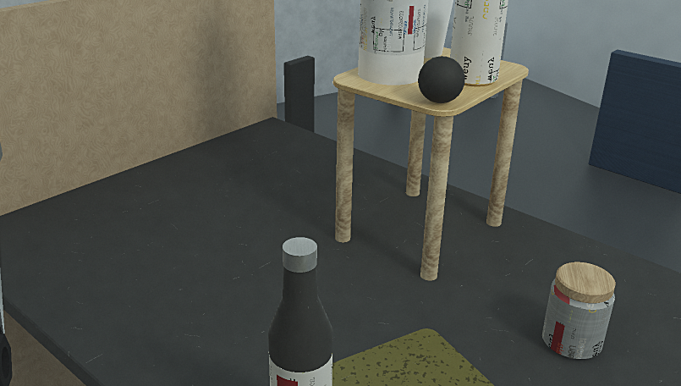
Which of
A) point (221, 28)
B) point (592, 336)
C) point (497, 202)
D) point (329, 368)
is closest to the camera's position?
point (329, 368)

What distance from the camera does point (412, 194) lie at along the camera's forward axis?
118.1cm

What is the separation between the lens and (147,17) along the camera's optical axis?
1181 millimetres

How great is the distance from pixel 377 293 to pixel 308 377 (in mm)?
312

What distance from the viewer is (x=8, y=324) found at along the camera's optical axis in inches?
46.22

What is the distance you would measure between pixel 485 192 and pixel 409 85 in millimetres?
2004

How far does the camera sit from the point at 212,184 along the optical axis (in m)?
1.208

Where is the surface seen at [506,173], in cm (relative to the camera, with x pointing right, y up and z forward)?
(25.0, 2.9, 105.8)

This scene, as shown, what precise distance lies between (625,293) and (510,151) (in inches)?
10.07

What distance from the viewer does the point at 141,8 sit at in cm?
116.7

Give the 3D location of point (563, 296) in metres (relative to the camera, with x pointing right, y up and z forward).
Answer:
(0.255, -0.119, 0.802)

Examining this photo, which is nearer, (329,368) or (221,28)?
(329,368)

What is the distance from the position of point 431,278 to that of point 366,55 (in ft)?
1.032

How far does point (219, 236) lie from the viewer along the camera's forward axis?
1.057 meters

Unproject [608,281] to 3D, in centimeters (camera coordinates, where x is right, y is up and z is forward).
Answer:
(30.7, -10.1, 80.2)

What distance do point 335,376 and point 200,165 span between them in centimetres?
59.7

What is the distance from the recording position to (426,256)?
0.950 m

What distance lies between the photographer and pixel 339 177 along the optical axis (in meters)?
1.001

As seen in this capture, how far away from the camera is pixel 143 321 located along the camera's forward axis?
0.875 meters

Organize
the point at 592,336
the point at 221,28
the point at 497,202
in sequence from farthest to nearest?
1. the point at 221,28
2. the point at 497,202
3. the point at 592,336

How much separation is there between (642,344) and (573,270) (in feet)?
0.455

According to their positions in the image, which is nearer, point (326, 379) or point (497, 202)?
point (326, 379)
